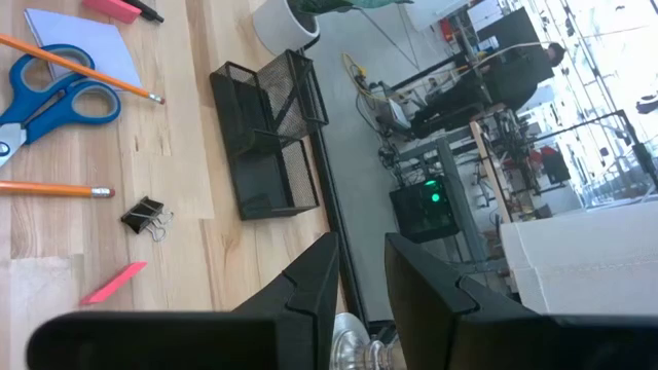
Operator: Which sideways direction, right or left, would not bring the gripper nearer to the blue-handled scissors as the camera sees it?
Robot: right
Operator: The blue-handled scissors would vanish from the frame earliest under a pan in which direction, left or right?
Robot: right
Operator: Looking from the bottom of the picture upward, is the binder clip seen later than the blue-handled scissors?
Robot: no
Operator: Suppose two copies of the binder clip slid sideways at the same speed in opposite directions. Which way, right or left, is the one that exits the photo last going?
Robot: right
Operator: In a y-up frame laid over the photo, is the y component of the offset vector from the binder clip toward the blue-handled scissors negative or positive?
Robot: positive
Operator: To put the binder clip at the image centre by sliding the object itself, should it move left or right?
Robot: right
